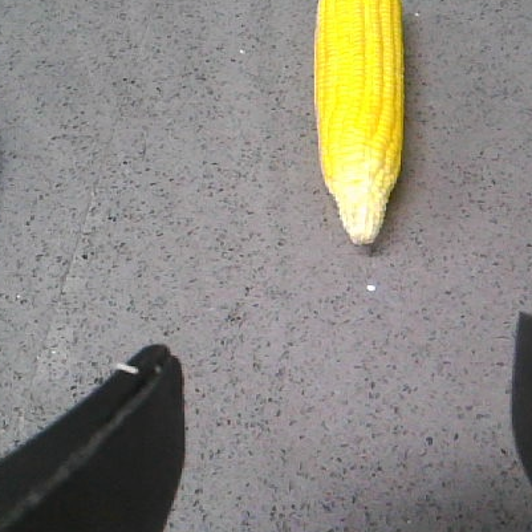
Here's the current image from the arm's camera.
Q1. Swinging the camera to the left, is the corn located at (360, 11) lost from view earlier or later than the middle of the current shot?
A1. Earlier

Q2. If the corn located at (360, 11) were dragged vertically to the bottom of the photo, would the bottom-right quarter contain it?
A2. Yes

